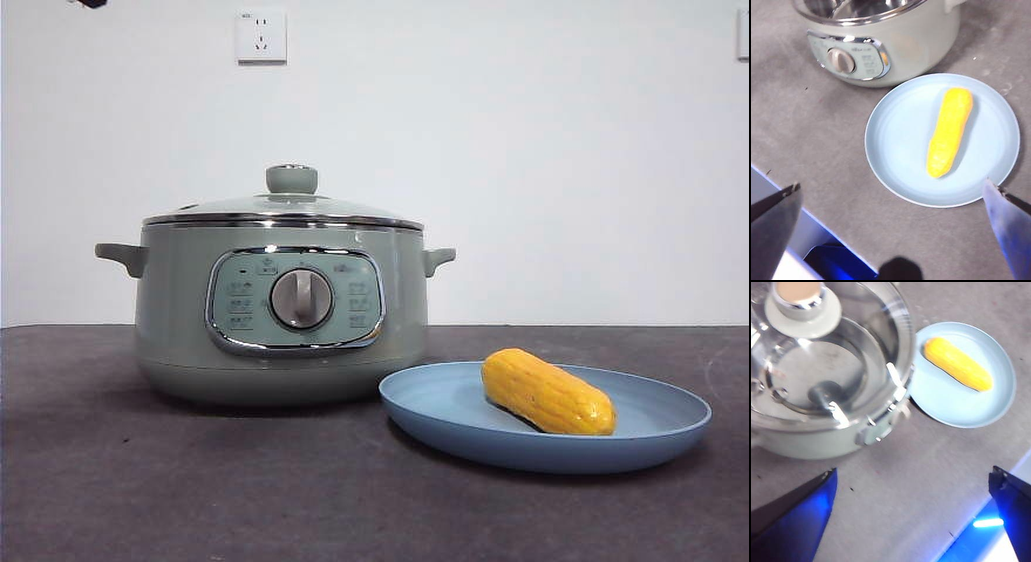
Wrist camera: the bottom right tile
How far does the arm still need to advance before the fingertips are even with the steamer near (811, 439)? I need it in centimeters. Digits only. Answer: 13.3
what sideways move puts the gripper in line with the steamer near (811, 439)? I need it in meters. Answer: 0.105 left
